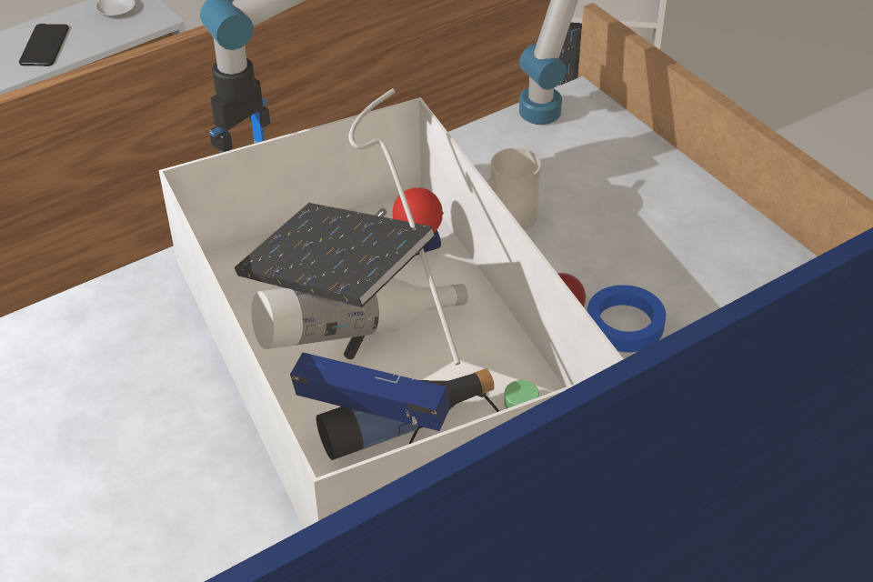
**Question:** whats closer to the camera pixel x=724, y=111 or the box at x=371, y=391
[1] the box at x=371, y=391
[2] pixel x=724, y=111
**Answer:** 1

**Question:** Which one is deeper in the image, pixel x=715, y=450 or the bottle at x=340, y=319?
[1] pixel x=715, y=450
[2] the bottle at x=340, y=319
**Answer:** 2

**Question:** Range to pixel x=387, y=124?
[1] 18.74m
[2] 1.96m
[3] 8.83m
[4] 4.16m
**Answer:** 2

**Question:** How far does the camera sit from pixel x=94, y=246?
[1] 2.92m
[2] 1.45m
[3] 2.06m
[4] 4.14m
**Answer:** 3

**Question:** Along the viewing direction, how far away is pixel x=370, y=416?
[1] 0.28m
[2] 0.50m
[3] 1.66m
[4] 0.91m
**Answer:** 3

**Question:** Work out how far pixel x=318, y=468 is from the camera's viewpoint.
[1] 1.67m
[2] 2.88m
**Answer:** 1

**Question:** Guess how far pixel x=235, y=366 is from the lens.
[1] 0.53m
[2] 0.96m
[3] 3.13m
[4] 1.73m
**Answer:** 4

